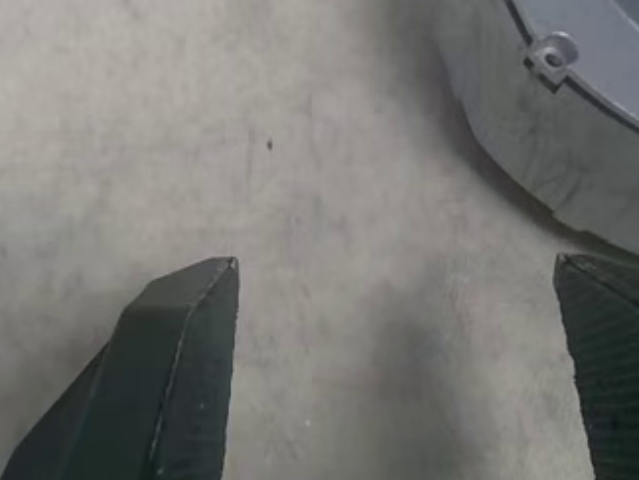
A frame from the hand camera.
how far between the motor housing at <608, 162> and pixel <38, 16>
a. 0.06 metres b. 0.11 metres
b
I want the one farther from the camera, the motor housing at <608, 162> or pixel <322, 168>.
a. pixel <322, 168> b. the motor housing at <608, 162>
a
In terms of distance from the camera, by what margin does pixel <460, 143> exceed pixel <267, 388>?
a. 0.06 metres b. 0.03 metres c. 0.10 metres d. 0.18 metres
b
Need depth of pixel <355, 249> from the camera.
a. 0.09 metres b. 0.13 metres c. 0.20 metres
b
